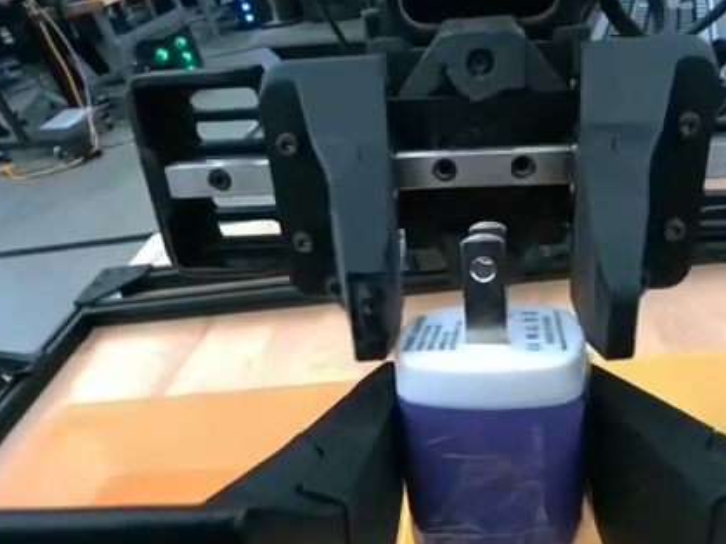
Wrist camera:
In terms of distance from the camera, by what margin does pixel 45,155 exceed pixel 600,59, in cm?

about 422.5 centimeters

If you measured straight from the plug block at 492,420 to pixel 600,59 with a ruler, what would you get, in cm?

about 8.9 centimeters

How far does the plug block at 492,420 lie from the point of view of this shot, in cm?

about 8.2 centimeters

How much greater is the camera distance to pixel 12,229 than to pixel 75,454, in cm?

about 290.1 centimeters

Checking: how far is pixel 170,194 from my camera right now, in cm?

about 17.0 centimeters

